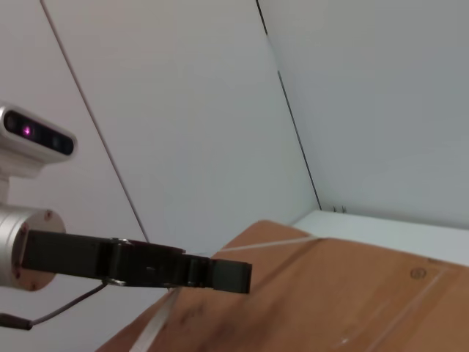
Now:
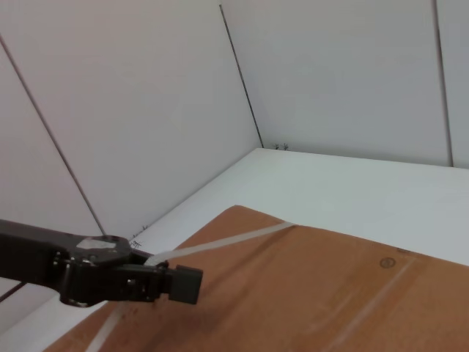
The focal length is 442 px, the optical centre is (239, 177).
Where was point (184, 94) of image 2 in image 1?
[246, 158]
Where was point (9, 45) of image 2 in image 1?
[98, 118]
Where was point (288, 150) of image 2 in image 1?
[346, 213]
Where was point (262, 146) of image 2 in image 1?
[320, 208]
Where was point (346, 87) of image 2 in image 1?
[404, 154]
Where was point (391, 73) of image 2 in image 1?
[449, 142]
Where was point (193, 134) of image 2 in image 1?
[254, 196]
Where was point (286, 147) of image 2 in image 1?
[344, 210]
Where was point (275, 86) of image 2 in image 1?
[332, 152]
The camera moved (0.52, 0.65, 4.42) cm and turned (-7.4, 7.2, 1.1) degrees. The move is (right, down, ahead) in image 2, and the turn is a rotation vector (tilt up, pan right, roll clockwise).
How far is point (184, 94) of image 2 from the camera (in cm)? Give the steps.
In image 1: (246, 158)
Lens distortion: small
Corrected for the turn = (246, 158) rotated by (7.4, -7.2, -1.1) degrees = (189, 100)
Parallax in y = 100 − 94 = 6 px, too small to triangulate
Depth ≈ 92.9 cm
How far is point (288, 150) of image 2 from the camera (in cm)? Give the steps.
In image 1: (346, 213)
Lens distortion: small
Corrected for the turn = (346, 213) rotated by (7.4, -7.2, -1.1) degrees = (289, 154)
Parallax in y = 154 − 150 = 4 px, too small to triangulate
Depth ≈ 102.4 cm
